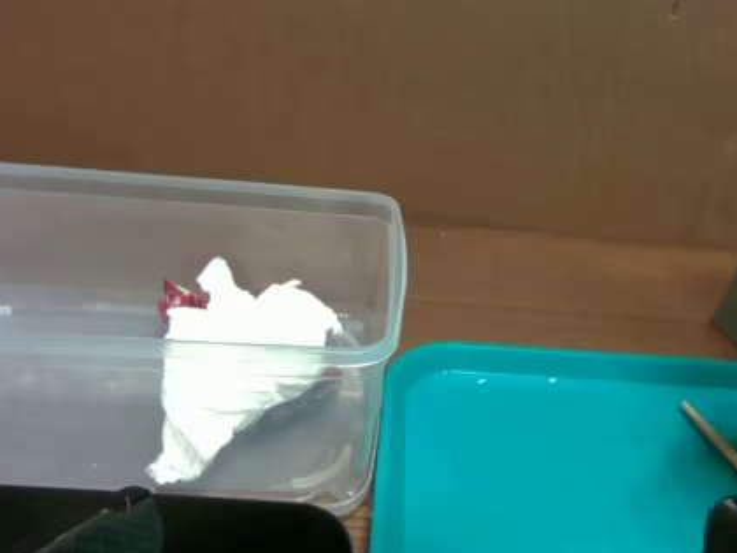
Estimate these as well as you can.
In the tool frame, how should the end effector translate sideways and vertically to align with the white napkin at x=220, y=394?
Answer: Left by 110 mm and down by 92 mm
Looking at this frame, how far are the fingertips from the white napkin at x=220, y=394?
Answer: Approx. 225 mm
